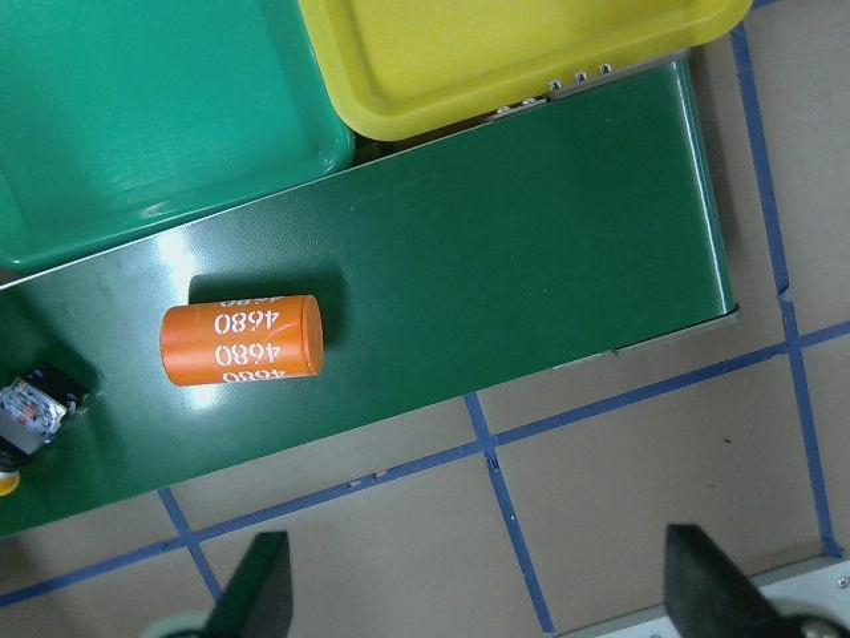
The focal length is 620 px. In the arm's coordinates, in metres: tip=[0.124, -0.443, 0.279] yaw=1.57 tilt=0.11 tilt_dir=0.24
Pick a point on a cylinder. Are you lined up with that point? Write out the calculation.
Cylinder: pixel (246, 339)
Where the gripper would land: (438, 337)
Gap right in the image ≈ -0.109 m
Gap up in the image ≈ 0.009 m
Image right, in the arm's axes = (cos(yaw), sin(yaw)) = (cos(1.57), sin(1.57)) = (0.001, 1.000)
Image up, in the arm's axes = (-sin(yaw), cos(yaw)) = (-1.000, 0.001)
Move = gap right * image right + gap up * image up = -0.109 * (0.001, 1.000) + 0.009 * (-1.000, 0.001) = (-0.009, -0.109) m
Target = tip + move = (0.124, -0.443) + (-0.009, -0.109) = (0.115, -0.552) m
Length of the move = sqrt((-0.009)^2 + (-0.109)^2) = 0.109 m
Lined up (within 0.02 m)? 0.109 >= 0.02, so no
